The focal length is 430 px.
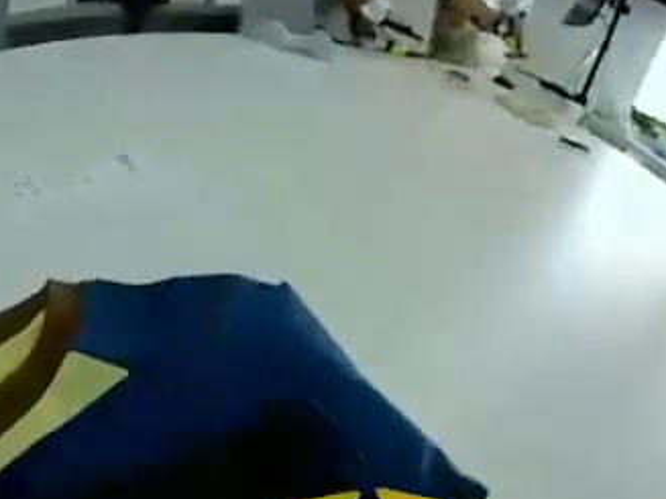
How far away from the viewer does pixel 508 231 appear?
0.378 m

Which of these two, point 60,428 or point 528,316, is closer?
point 60,428

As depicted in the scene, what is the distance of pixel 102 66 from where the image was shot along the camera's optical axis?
51.3 centimetres

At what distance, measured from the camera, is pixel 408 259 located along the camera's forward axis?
0.289m

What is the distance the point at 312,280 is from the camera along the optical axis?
245mm

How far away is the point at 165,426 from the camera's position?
143 millimetres

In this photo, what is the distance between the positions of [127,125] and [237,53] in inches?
16.66

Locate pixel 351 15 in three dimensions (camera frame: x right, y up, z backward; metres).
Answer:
(0.039, 0.666, -1.096)

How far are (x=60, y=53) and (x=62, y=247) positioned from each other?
55.4 centimetres

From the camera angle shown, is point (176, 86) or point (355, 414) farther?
point (176, 86)

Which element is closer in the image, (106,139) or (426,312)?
(426,312)

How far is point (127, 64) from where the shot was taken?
540 millimetres

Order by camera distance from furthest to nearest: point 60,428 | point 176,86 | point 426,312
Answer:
point 176,86
point 426,312
point 60,428

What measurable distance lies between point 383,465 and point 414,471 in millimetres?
12

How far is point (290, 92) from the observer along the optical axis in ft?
1.836

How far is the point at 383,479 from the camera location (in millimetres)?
144

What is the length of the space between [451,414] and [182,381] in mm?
123

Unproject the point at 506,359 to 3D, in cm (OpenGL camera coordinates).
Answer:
(10.0, -6.3, -23.1)

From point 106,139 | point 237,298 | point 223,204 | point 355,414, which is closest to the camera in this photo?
point 355,414

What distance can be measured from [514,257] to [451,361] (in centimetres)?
15.8

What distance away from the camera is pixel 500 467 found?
167mm

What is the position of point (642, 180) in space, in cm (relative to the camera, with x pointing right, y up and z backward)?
(91.2, 23.7, -104.0)

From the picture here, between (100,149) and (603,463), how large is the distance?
16.25 inches
